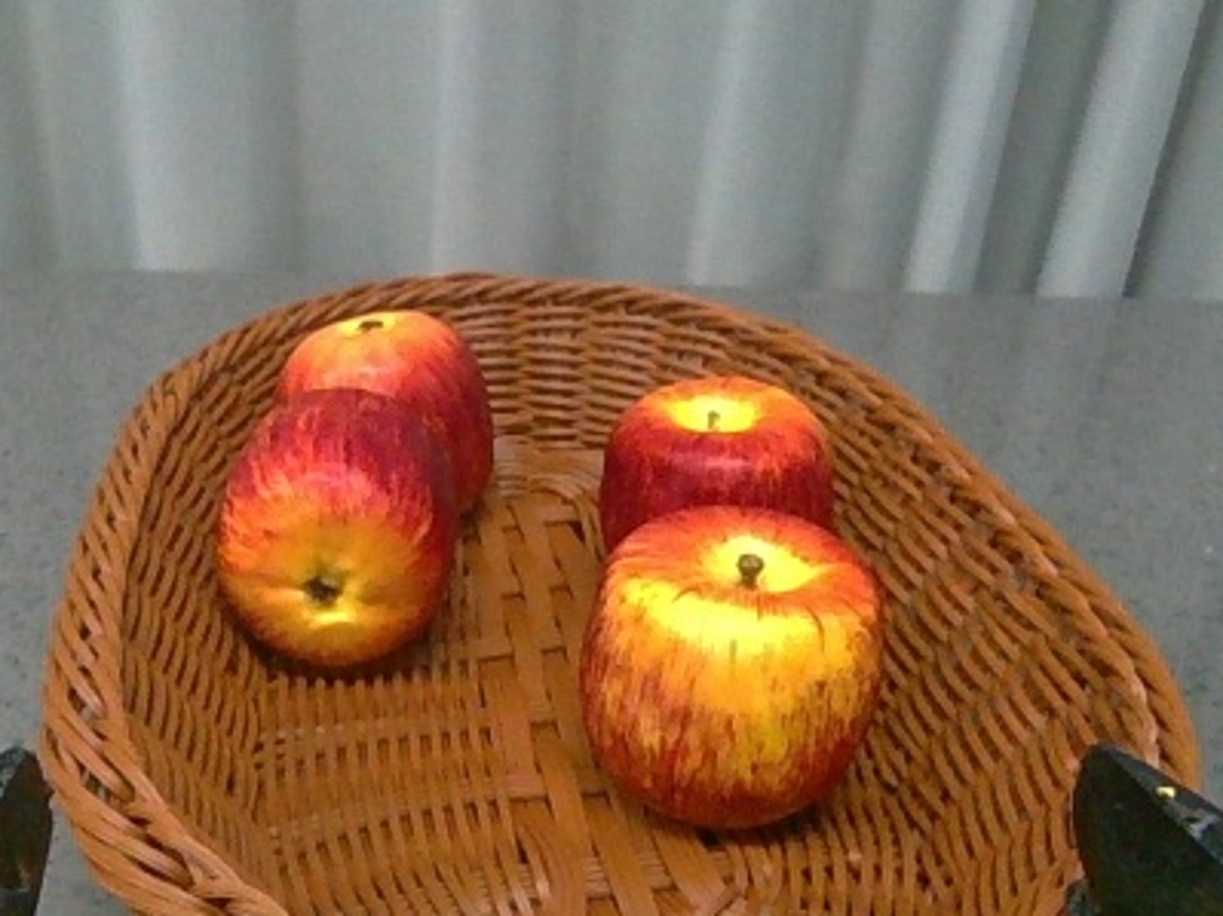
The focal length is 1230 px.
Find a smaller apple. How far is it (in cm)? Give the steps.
Pixel: (715, 439)
Opposite edges: (603, 470), (825, 444)
Size in pixels = √((825 − 603)² + (470 − 444)²) = 224 px
Real size ≈ 6.2 cm
Depth = focal length × real size / size in pixels = 1230 × 6.2 / 224 = 34.0 cm
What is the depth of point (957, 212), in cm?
65.1
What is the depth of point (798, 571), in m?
0.273
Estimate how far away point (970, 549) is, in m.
0.322
